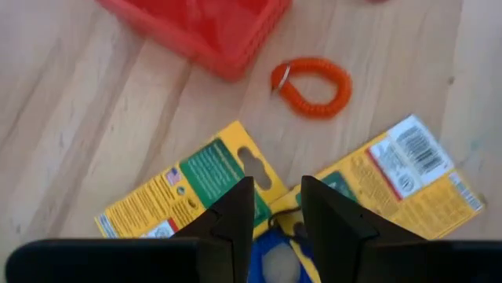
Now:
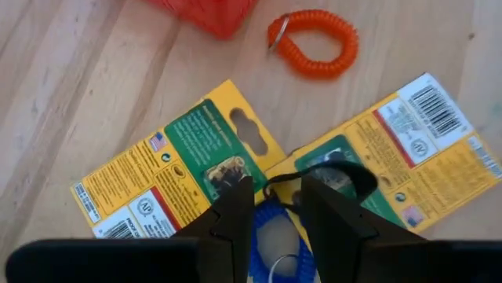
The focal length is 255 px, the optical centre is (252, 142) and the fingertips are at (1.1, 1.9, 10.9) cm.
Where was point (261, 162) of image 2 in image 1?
[265, 195]
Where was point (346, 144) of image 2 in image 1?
[341, 179]
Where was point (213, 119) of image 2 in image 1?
[223, 156]
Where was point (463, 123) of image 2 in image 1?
[444, 161]
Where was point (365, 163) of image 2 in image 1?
[358, 197]
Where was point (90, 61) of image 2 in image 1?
[112, 99]
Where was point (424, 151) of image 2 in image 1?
[411, 186]
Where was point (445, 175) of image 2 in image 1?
[430, 208]
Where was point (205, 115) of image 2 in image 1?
[216, 152]
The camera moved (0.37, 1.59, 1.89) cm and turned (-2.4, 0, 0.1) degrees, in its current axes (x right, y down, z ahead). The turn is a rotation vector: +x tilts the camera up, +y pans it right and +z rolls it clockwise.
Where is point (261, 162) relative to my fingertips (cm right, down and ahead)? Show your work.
In image 1: (265, 195)
Lens distortion: small
Corrected for the turn = (265, 195) rotated by (2.4, 0, -0.1) degrees = (265, 184)
Disparity in y = 184 - 162 = 22 px
Pixels from centre = 184 - 142 = 42 px
Depth = (focal length * move down - pixels from centre * move ahead) / disparity = (255 * 1.59 - 42 * 1.89) / 22 = (405.45 - 79.38) / 22 = 326.07 / 22 = 14.8 cm
Right of the camera = (x - centre x) * depth / focal length = (261 - 252) * 14.8 / 255 = 0.5 cm
Down from the camera = (y - centre y) * depth / focal length = (162 - 142) * 14.8 / 255 = 1.2 cm
From the fingertips = (right, down, depth) - fingertips = (0.5, 1.2, 14.8) - (1.1, 1.9, 10.9) = (-0.6, -0.7, 3.9) cm
Between the fingers? no
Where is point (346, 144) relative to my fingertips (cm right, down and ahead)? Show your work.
In image 1: (341, 179)
Lens distortion: small
Corrected for the turn = (341, 179) rotated by (2.4, 0, -0.1) degrees = (341, 168)
Disparity in y = 168 - 144 = 24 px
Pixels from centre = 168 - 142 = 26 px
Depth = (focal length * move down - pixels from centre * move ahead) / disparity = (255 * 1.59 - 26 * 1.89) / 24 = (405.45 - 49.14) / 24 = 356.31 / 24 = 14.8 cm
Right of the camera = (x - centre x) * depth / focal length = (346 - 252) * 14.8 / 255 = 5.5 cm
Down from the camera = (y - centre y) * depth / focal length = (144 - 142) * 14.8 / 255 = 0.1 cm
From the fingertips = (right, down, depth) - fingertips = (5.5, 0.1, 14.8) - (1.1, 1.9, 10.9) = (4.4, -1.8, 3.9) cm
Between the fingers? no
